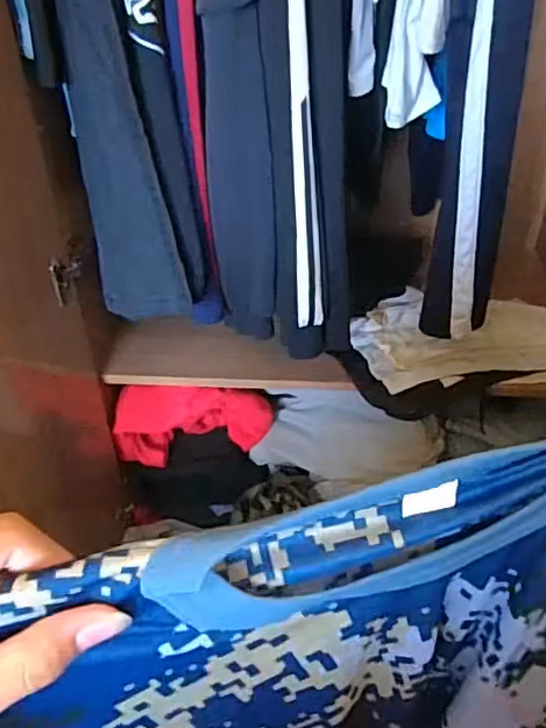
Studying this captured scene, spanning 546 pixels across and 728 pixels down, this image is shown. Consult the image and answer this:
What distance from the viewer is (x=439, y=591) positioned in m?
0.32

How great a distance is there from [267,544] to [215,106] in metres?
0.65

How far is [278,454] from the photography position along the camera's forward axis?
1.27 m

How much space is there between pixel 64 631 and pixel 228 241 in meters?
0.72

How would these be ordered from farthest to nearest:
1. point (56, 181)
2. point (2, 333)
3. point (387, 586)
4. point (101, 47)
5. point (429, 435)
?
point (429, 435)
point (56, 181)
point (2, 333)
point (101, 47)
point (387, 586)

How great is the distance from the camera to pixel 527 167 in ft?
4.41

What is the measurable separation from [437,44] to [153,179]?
404 mm

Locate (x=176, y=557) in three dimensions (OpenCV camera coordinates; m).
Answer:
(-0.036, 0.074, 0.255)

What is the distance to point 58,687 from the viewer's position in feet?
1.03

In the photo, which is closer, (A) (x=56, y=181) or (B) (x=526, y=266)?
(A) (x=56, y=181)

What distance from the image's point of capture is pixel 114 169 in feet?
2.71

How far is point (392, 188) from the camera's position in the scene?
129.4 cm

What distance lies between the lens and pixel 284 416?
1267mm

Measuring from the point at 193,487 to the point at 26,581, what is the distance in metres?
1.03

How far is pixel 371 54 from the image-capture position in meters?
0.86

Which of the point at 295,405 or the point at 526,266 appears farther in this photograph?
the point at 526,266

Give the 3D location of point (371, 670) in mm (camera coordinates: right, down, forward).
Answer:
(57, 172, 370)

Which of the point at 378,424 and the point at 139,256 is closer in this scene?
the point at 139,256

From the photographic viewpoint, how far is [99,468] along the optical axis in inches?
44.79

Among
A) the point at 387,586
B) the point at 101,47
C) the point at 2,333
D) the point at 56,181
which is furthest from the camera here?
the point at 56,181

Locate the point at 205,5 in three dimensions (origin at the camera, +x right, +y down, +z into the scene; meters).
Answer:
(-0.076, -0.408, 0.725)

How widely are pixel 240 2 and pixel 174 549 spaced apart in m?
0.68

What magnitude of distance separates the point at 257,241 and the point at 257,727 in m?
0.65
